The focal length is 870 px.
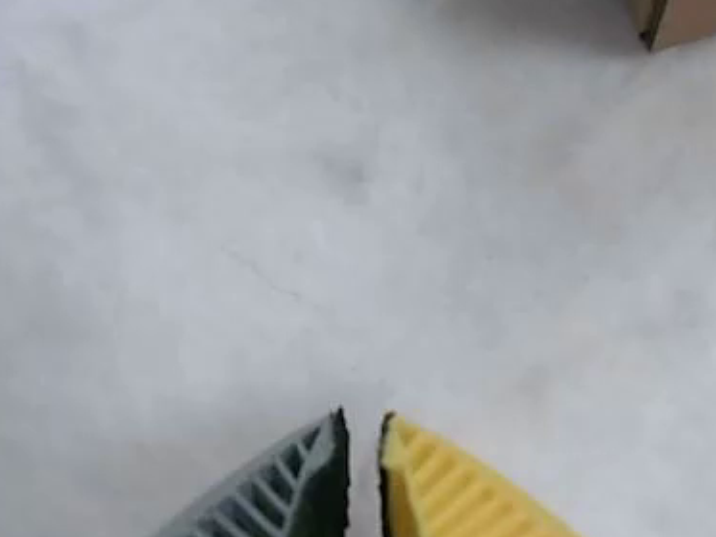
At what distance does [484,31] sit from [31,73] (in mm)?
84

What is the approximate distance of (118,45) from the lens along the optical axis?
0.16m

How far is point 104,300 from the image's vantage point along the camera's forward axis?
0.519 feet

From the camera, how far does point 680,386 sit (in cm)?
14.0

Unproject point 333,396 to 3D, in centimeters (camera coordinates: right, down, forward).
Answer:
(-0.4, 2.2, 14.9)

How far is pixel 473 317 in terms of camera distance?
14.7 centimetres

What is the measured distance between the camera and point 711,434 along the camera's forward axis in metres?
0.14

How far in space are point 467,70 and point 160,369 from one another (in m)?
0.08

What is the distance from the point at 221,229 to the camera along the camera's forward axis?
0.16 meters

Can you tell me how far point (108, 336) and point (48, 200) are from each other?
0.03m

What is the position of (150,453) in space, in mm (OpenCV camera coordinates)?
(-36, 32, 153)

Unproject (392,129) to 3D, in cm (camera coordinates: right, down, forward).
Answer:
(0.6, -2.5, 15.3)

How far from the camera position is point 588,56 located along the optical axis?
0.15 meters

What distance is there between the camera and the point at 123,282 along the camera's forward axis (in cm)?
15.8

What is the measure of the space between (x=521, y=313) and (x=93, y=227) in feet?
0.26

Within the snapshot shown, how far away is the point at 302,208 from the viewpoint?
154 millimetres

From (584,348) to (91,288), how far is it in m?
0.09
